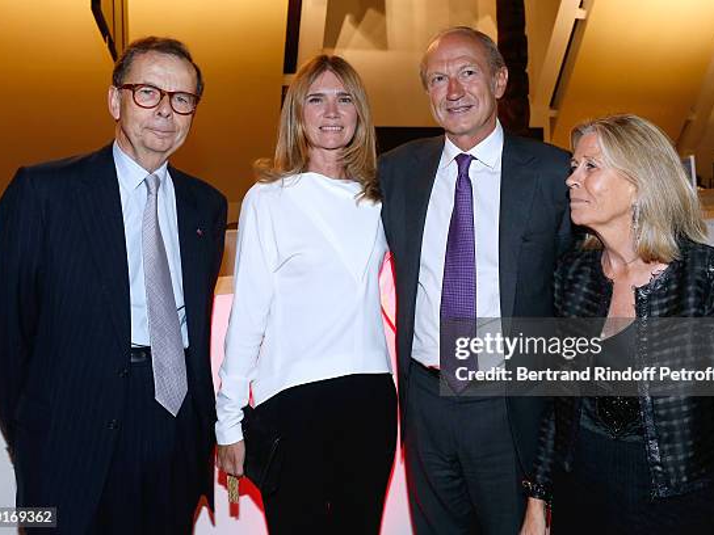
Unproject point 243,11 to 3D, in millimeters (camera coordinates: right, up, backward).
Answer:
(-1436, 3248, -9014)

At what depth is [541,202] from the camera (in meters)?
2.12

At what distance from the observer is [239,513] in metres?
2.45

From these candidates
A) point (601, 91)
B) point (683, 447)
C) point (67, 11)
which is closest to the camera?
point (683, 447)

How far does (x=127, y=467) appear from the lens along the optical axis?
72.5 inches

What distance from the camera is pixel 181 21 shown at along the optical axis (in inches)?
349

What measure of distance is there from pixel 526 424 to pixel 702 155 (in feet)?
43.6

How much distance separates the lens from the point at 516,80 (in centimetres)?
686

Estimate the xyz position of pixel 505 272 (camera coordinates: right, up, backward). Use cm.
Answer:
(44, -1, -207)

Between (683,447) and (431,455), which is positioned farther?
(431,455)

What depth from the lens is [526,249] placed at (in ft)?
6.79

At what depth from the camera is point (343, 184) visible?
2.16 meters

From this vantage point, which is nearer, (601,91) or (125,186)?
(125,186)

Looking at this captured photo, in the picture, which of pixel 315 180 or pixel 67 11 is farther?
pixel 67 11

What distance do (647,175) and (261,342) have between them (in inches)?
44.9

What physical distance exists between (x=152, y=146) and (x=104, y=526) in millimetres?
995

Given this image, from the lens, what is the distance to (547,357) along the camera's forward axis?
6.57ft

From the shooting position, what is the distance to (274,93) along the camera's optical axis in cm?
990

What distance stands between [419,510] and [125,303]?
1.11m

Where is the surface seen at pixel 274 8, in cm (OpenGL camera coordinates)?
(-106, 334, -918)

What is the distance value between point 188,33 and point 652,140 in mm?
8174

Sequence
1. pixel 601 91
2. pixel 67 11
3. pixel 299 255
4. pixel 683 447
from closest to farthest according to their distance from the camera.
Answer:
pixel 683 447
pixel 299 255
pixel 67 11
pixel 601 91

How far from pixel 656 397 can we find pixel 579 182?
1.88 ft
